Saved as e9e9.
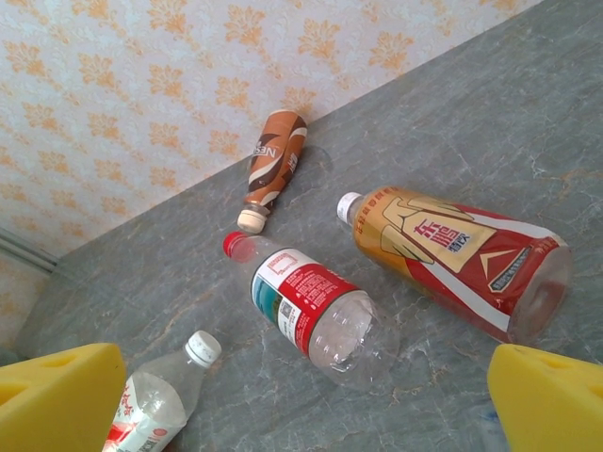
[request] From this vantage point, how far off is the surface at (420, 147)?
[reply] 39.4 centimetres.
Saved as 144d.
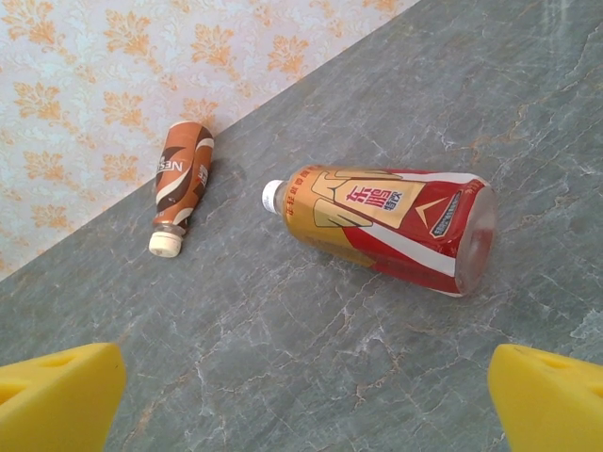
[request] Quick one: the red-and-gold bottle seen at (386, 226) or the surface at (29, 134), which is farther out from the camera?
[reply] The surface at (29, 134).
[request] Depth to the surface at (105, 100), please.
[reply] 46.3 centimetres.
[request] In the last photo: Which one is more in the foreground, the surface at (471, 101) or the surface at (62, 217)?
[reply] The surface at (471, 101).
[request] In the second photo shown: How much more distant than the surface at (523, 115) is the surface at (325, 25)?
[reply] 16.6 centimetres.
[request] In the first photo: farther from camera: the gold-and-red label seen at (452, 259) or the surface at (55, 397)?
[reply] The gold-and-red label seen at (452, 259).
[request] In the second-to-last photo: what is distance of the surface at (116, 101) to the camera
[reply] 54.5 centimetres.
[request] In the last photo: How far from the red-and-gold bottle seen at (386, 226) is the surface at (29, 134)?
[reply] 48.6 centimetres.
